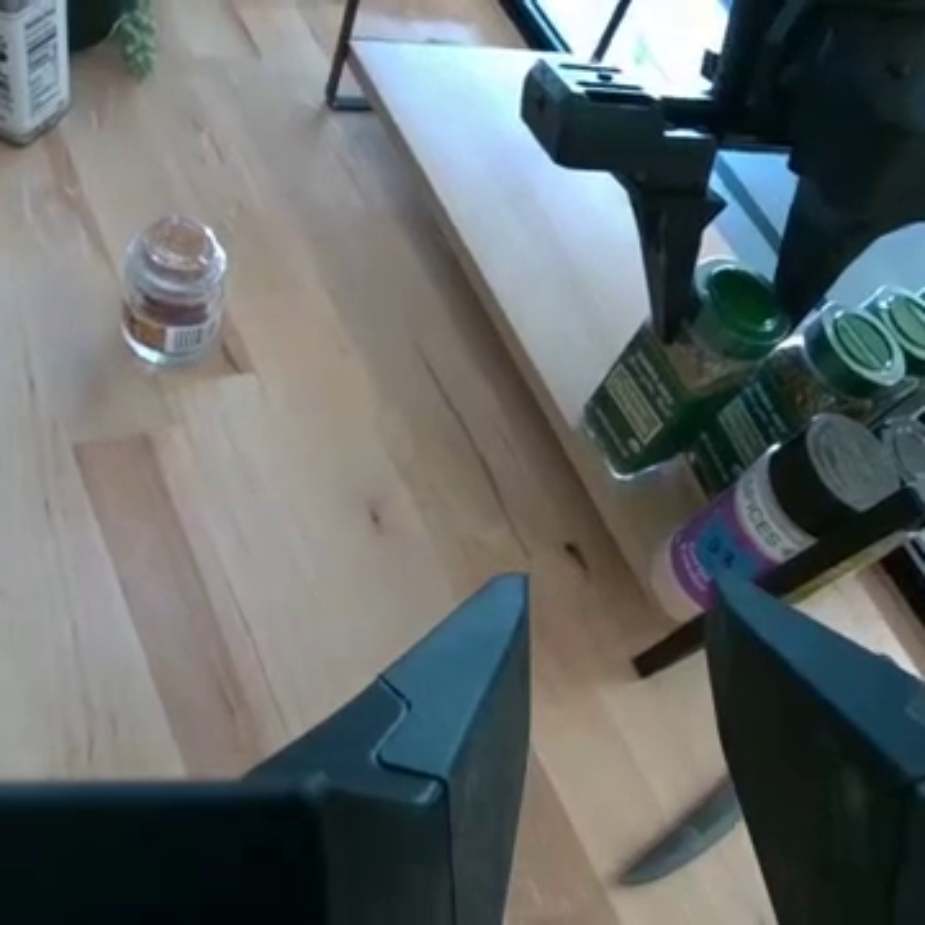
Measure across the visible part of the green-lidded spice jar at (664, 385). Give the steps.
Physical size ≈ 10.7 cm
Edges: (603, 453), (762, 278)
Size in pixels = sqrt((762 - 603)^2 + (453 - 278)^2) = 236 px
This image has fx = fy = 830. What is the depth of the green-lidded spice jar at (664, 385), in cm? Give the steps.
Depth = focal length * physical size / size in pixels = 830 * 10.7 / 236 = 37.6 cm
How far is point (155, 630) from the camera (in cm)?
32.0
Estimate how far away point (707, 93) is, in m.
0.280
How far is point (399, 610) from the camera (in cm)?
36.6
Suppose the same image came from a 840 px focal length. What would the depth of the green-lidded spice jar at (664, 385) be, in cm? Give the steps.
Depth = focal length * physical size / size in pixels = 840 * 10.7 / 236 = 38.1 cm
